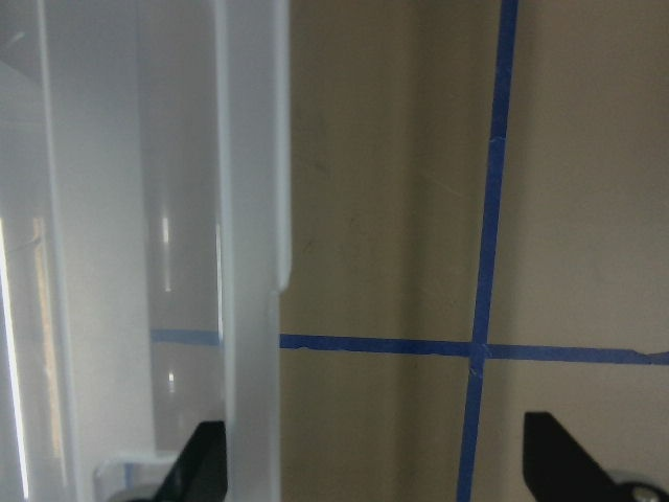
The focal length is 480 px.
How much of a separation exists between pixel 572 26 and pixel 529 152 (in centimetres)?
7.6

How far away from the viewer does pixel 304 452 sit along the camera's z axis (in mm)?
332

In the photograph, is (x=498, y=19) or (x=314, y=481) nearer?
(x=498, y=19)

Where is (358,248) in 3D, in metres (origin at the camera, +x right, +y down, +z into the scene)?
(0.011, 0.000, 0.308)

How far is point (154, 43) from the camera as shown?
0.943 ft

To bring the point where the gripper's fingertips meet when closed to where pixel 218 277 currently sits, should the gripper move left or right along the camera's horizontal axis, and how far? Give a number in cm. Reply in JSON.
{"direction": "left", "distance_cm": 8.8}

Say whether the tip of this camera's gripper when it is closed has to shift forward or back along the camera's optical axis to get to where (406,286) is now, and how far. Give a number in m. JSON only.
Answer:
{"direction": "forward", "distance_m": 0.152}

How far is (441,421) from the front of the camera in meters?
0.33

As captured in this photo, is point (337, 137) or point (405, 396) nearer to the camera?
point (337, 137)

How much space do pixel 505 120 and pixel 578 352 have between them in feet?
0.52

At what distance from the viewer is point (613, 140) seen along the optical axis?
29.5cm

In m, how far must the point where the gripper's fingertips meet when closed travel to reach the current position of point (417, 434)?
0.19

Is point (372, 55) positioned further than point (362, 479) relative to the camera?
No

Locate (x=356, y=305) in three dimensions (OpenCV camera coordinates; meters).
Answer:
(0.011, 0.038, 0.314)

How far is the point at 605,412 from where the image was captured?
0.32 meters

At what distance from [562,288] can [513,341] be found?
0.153ft

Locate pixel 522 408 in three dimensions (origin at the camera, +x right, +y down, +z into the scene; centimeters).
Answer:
(12.2, 10.8, 32.4)

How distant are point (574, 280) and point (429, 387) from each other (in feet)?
0.38

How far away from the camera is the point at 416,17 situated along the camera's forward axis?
0.937 feet

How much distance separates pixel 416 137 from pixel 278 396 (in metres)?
0.19

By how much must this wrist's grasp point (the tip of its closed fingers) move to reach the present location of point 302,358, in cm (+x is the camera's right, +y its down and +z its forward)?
(-3.6, 1.3, 16.1)

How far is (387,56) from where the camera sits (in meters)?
0.29

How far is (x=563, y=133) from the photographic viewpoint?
11.62 inches

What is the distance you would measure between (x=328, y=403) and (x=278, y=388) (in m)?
0.04

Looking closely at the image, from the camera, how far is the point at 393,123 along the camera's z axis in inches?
11.64
